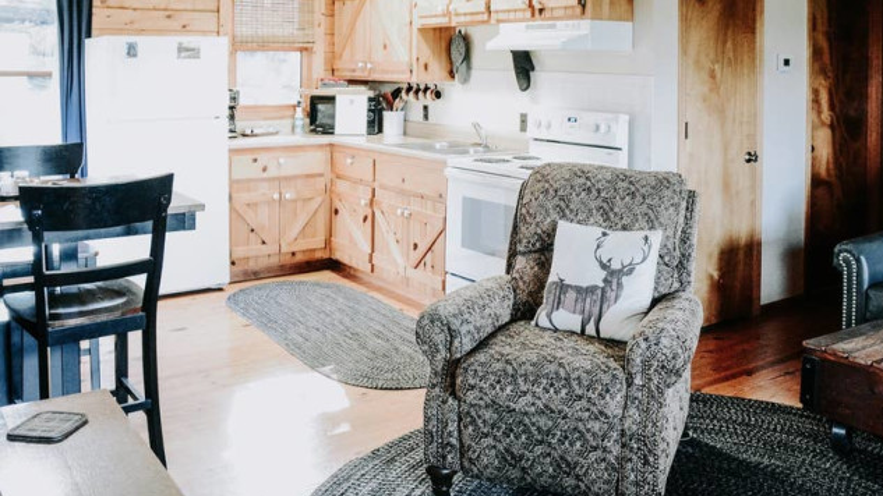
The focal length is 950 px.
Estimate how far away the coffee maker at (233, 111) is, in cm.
639.8
